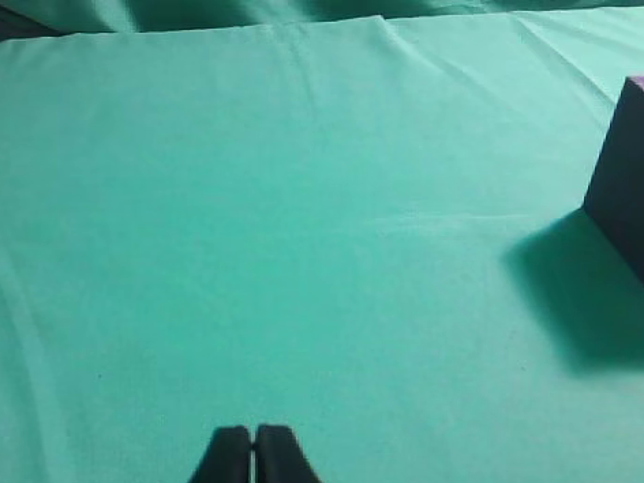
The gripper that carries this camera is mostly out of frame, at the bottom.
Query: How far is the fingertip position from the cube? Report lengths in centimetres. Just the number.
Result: 29.4
